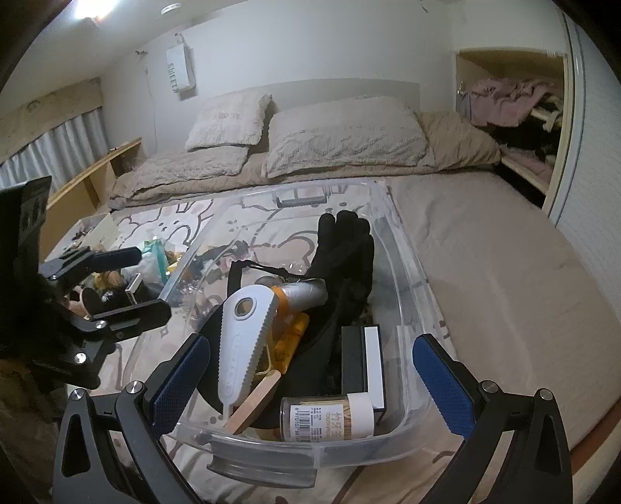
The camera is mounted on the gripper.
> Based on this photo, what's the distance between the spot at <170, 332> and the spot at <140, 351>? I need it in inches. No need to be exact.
roughly 3 in
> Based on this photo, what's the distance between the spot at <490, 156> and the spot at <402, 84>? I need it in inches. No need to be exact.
roughly 24 in
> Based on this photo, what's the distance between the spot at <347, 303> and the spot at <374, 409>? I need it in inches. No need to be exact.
roughly 6 in
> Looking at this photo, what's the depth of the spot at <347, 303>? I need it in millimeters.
roughly 335 mm
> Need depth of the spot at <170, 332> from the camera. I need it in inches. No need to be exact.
roughly 17 in
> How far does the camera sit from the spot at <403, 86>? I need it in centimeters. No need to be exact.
roughly 94 cm
